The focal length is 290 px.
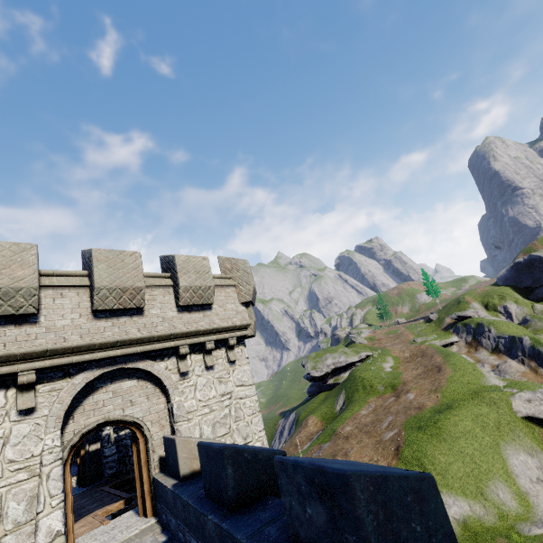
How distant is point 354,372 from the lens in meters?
46.3

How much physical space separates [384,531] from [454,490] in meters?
27.5

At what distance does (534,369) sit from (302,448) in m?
31.0

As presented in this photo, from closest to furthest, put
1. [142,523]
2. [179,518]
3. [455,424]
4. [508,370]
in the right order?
[179,518]
[142,523]
[455,424]
[508,370]

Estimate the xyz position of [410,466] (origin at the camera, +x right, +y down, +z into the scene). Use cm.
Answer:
(1190, 1673, 2417)

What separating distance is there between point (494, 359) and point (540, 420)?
17.4 metres

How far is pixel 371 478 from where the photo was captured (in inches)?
108

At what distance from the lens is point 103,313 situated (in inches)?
333

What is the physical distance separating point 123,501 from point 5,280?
835 cm

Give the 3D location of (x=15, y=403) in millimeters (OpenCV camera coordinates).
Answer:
(-6019, 3135, 6929)

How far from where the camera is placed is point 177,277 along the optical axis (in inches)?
394

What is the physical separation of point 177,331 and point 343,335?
73.9 m

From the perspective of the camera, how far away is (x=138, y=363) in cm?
891

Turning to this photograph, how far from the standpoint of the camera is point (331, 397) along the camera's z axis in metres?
47.4

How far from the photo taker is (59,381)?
25.0 ft

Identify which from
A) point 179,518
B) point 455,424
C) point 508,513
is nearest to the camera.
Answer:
point 179,518

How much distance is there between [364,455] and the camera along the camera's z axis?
2758cm

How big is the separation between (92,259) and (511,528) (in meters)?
30.2

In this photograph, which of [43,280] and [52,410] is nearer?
[52,410]

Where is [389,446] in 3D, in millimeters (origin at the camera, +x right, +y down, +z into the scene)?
(11253, 16748, 27129)

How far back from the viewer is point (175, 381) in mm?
9464

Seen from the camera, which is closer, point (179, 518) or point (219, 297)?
point (179, 518)

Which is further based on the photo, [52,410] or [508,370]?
[508,370]
